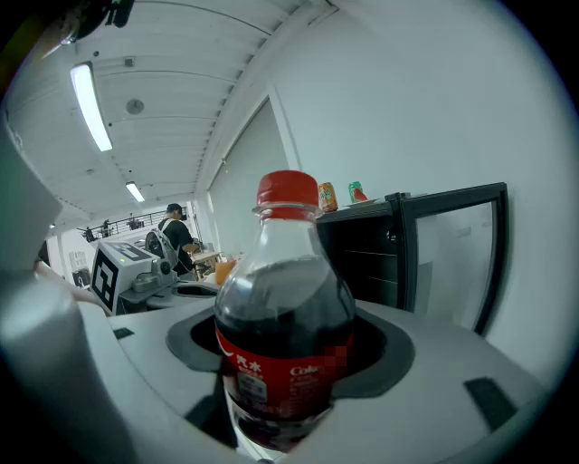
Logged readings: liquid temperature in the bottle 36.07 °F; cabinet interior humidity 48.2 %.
The spot at pixel column 180, row 199 vs the spot at pixel column 292, row 159: how much deeper into the scene is the first in m?

approx. 2.50 m

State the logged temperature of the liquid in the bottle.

The liquid in the bottle was logged at 36.07 °F.

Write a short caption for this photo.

A red-capped cola bottle stands in front of a robot's wrist camera in a white room.

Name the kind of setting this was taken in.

A white-walled indoor workspace

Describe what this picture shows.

A fisheye view shows a partly filled cola bottle up close, with a black open-doored cabinet topped by two cans on the right and a person in a dark cap in the background on the left.

Of the spot at pixel column 184, row 200 and the cola bottle seen at column 284, row 335, which lies nearer to the camera?

the cola bottle seen at column 284, row 335

